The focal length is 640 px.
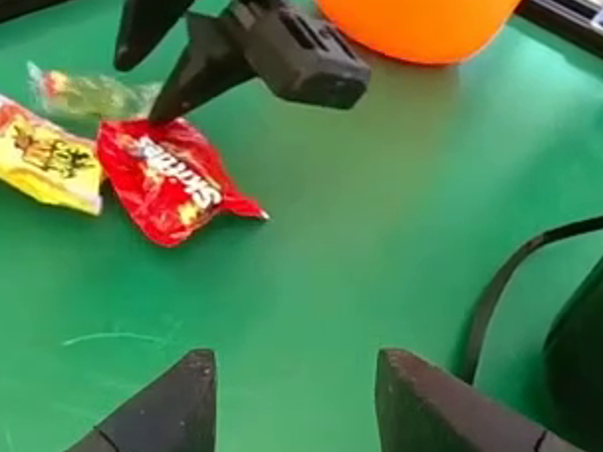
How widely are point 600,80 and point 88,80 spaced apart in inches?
16.86

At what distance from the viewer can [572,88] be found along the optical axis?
1.786 feet

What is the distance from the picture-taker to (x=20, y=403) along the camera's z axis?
21.4 centimetres

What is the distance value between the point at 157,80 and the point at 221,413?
0.718 ft

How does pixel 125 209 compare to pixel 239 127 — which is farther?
pixel 239 127

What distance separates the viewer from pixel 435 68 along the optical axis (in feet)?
1.627

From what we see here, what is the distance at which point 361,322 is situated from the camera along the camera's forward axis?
0.973 ft

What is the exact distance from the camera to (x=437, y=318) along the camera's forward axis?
31.5 cm

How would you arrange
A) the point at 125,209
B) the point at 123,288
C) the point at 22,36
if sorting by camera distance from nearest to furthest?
the point at 123,288
the point at 125,209
the point at 22,36

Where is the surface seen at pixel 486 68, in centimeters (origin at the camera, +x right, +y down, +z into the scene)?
(13.9, -12.0, 52.3)

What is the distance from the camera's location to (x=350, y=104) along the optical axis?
279 mm

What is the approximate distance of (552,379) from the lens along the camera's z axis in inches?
11.43

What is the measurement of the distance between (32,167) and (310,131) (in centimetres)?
17.5

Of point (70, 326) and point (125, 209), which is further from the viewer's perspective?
point (125, 209)

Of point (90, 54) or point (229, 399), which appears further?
point (90, 54)

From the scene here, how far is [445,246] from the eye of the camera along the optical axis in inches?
13.96

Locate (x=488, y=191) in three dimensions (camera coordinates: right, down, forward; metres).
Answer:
(0.110, -0.020, 0.405)

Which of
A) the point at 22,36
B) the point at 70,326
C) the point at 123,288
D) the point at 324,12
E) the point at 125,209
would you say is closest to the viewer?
the point at 70,326

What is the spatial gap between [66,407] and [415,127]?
0.291 meters

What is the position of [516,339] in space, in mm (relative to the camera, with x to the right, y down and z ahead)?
(102, 55, 321)

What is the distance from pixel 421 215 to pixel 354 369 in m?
0.121

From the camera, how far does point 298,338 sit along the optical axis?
27.7cm

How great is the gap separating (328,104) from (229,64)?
5.2cm
